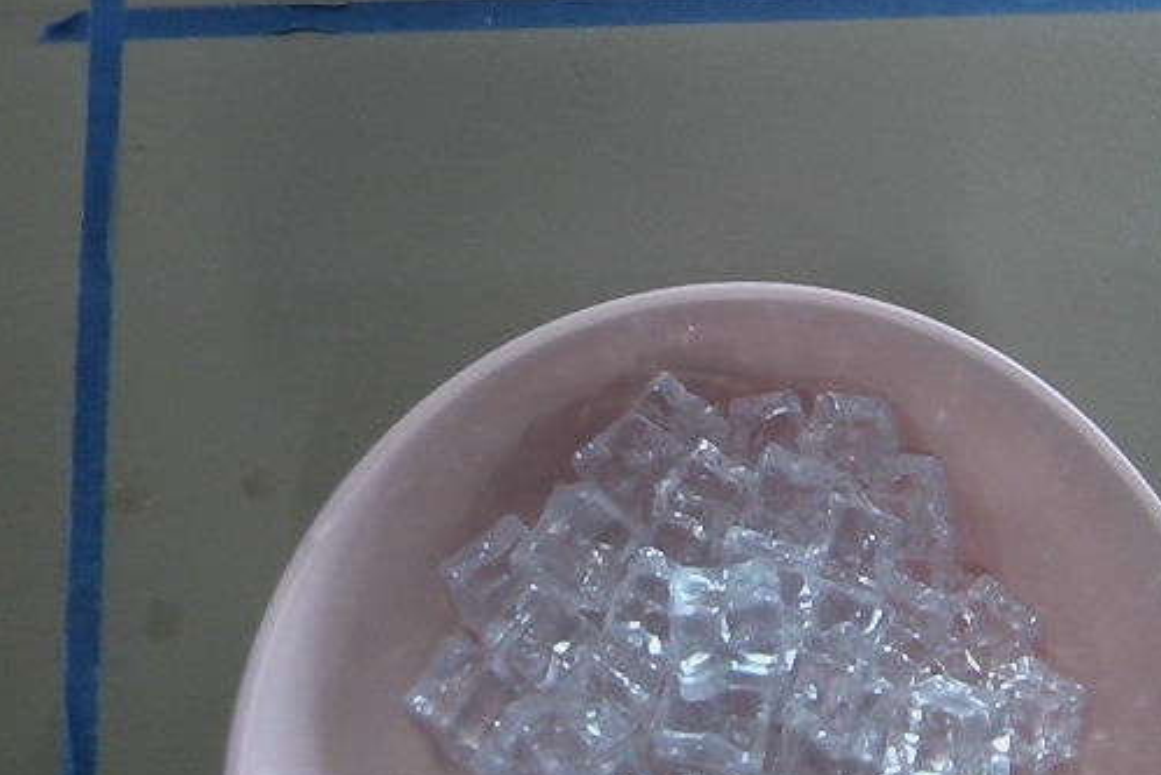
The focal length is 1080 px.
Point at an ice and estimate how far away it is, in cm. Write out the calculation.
Position in the image: (459, 697)
Edge pixels: (429, 730), (492, 667)
Span in pixels = √((492 − 429)² + (730 − 667)²) = 89 px
Physical span ≈ 2.3 cm
Depth = focal length × physical span / span in pixels = 1080 × 2.3 / 89 = 27.9 cm
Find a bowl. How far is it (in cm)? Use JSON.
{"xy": [1059, 517], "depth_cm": 24.6}
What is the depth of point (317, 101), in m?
0.324
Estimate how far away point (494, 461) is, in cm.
25.9
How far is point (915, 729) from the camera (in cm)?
25.9
